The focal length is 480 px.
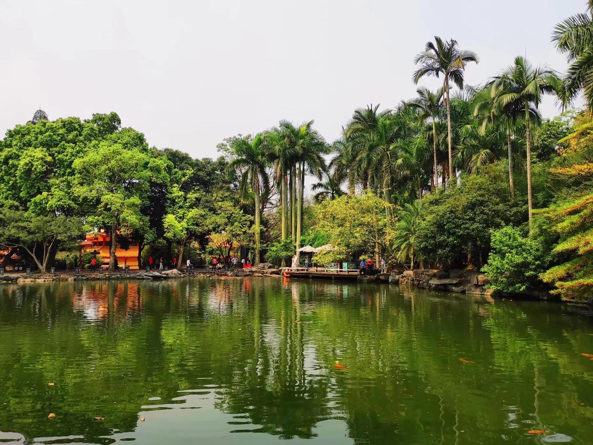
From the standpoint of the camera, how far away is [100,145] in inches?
1571

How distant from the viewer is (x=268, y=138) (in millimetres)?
45301

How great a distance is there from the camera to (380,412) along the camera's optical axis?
22.8 feet

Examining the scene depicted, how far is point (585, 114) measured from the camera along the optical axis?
58.6 feet

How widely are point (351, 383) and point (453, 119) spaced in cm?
3155

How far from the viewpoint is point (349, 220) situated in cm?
3496

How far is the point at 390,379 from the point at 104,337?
7.50 m

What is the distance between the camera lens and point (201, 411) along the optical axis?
6.96 meters

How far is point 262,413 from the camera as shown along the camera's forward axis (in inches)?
272

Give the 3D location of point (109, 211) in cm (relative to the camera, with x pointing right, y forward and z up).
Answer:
(-1523, 3868, 92)

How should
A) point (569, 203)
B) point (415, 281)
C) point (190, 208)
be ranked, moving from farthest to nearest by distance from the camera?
point (190, 208)
point (415, 281)
point (569, 203)

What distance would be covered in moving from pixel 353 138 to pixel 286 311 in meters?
25.8

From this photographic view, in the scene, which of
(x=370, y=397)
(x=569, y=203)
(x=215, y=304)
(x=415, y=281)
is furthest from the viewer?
(x=415, y=281)

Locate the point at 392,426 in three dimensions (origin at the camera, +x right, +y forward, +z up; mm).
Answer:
(1266, 6404, -2709)

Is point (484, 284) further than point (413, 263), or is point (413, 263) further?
point (413, 263)

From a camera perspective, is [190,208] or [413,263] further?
[190,208]

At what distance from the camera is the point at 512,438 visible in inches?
237

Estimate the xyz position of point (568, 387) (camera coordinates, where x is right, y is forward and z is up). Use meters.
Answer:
(4.63, 8.28, -2.81)

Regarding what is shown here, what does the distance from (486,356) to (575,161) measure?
11.6 meters

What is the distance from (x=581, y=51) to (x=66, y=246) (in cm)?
3540

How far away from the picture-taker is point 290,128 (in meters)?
45.1

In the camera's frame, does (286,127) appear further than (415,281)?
Yes

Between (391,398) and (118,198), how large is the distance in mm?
34090
